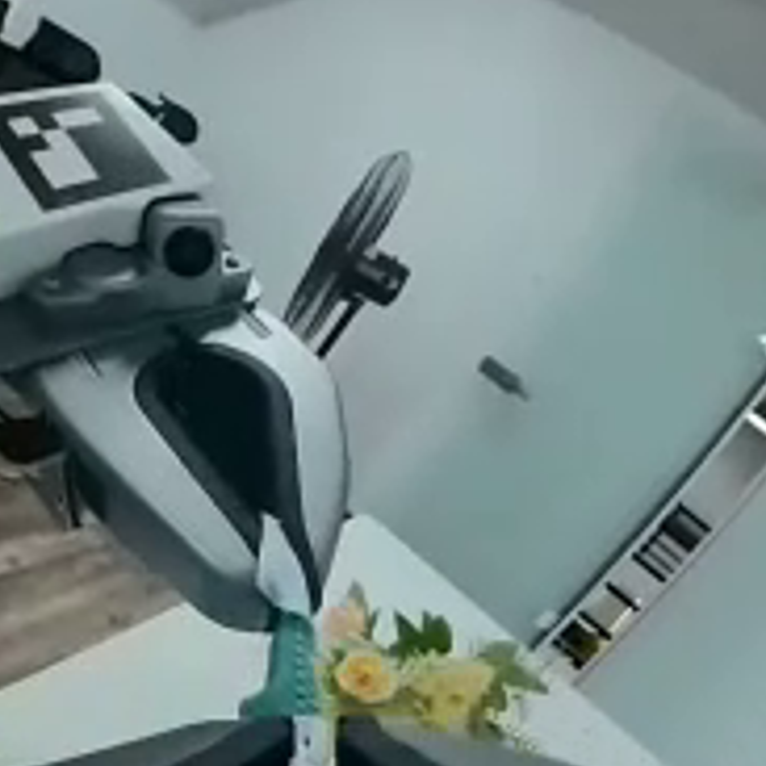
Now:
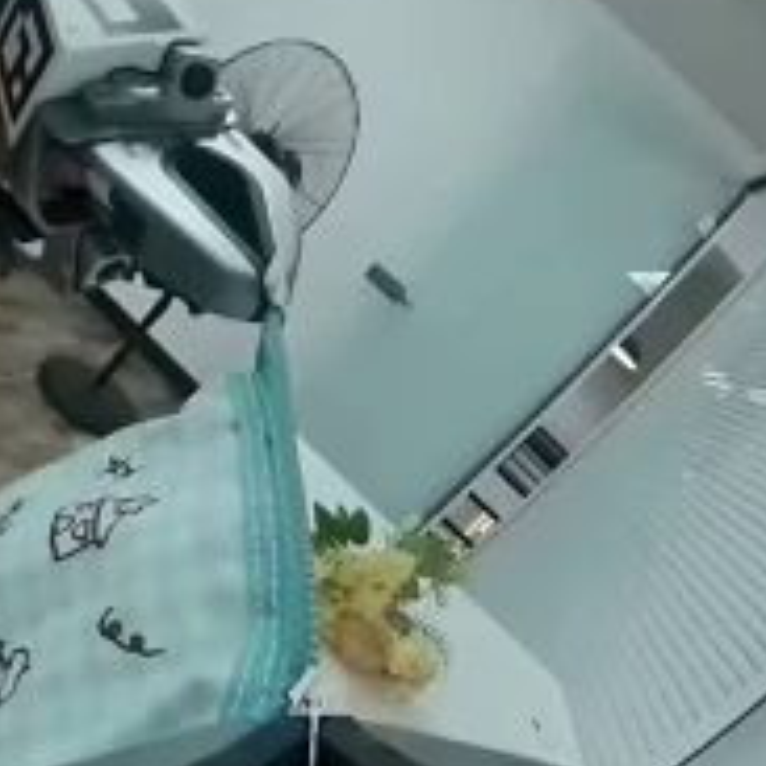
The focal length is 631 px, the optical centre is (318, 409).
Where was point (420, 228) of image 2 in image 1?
[527, 316]
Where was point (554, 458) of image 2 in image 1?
[693, 537]
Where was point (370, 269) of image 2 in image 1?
[483, 363]
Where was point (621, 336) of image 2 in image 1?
[754, 402]
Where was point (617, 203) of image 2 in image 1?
[729, 266]
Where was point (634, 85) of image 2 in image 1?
[728, 145]
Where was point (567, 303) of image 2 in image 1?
[691, 374]
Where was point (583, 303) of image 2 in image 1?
[709, 372]
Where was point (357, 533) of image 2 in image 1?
[439, 642]
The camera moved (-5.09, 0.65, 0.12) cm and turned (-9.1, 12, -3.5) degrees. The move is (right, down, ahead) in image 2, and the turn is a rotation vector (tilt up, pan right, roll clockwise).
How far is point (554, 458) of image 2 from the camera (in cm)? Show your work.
Match in image 1: (693, 537)
Lens distortion: too large to triangulate
Depth by eye: about 255.0 cm
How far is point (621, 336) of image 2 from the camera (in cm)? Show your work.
Match in image 1: (754, 402)
Lens distortion: too large to triangulate
Depth by eye: about 242.2 cm
